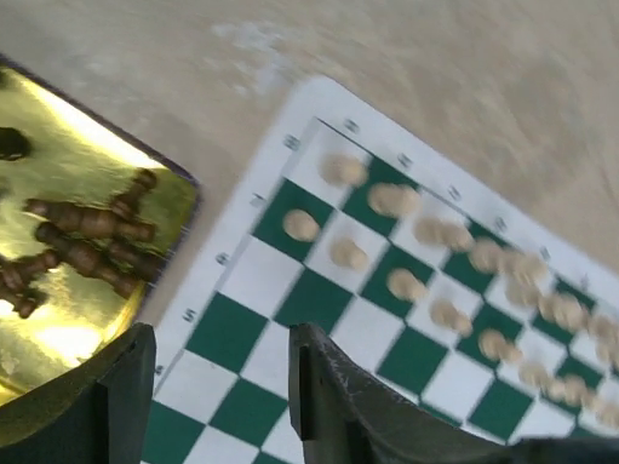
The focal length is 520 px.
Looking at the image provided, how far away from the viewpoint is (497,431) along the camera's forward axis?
349 mm

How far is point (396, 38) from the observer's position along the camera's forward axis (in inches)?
11.72

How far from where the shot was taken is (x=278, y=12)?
0.279 m

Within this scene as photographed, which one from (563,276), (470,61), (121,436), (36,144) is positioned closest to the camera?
(121,436)

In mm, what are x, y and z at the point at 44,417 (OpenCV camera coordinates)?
(-41, 29, 76)

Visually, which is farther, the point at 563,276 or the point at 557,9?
the point at 563,276

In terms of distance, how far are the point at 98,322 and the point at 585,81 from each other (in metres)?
0.317

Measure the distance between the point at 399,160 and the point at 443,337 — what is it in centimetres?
11.3

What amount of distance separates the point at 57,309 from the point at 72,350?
0.024 m

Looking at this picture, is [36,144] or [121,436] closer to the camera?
[121,436]

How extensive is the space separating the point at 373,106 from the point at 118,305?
7.07 inches

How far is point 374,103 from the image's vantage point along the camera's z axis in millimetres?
299

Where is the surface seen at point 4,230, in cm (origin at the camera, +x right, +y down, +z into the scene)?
(-15.7, -0.1, 25.3)

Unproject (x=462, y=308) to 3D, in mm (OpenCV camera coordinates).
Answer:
(93, 47, 329)

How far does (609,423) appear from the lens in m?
0.370

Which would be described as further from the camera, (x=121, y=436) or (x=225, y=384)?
(x=225, y=384)

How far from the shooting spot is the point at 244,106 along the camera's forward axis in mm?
281

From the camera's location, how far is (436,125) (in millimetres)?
310

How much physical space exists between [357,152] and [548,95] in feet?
0.403

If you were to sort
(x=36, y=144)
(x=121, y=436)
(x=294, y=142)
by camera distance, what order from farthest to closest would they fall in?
1. (x=294, y=142)
2. (x=36, y=144)
3. (x=121, y=436)

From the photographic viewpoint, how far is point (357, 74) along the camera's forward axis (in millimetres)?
295

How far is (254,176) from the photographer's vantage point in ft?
0.937

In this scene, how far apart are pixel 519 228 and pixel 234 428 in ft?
0.691
